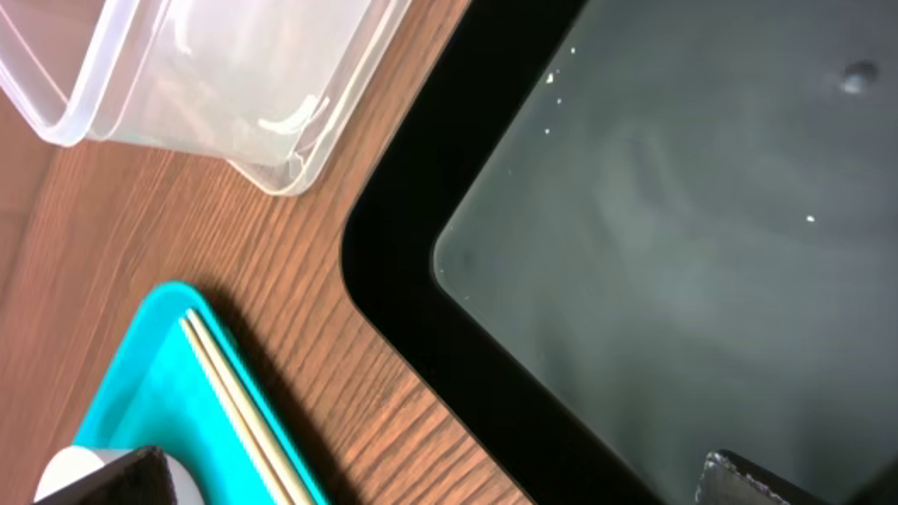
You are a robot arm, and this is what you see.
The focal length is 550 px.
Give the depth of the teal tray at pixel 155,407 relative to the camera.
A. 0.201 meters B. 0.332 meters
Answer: B.
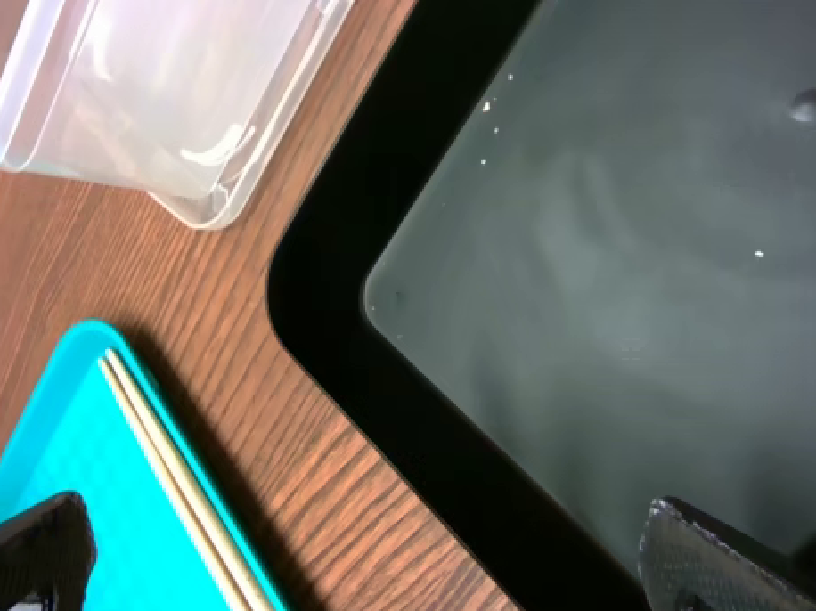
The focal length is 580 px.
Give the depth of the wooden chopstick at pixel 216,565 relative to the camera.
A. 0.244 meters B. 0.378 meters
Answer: A.
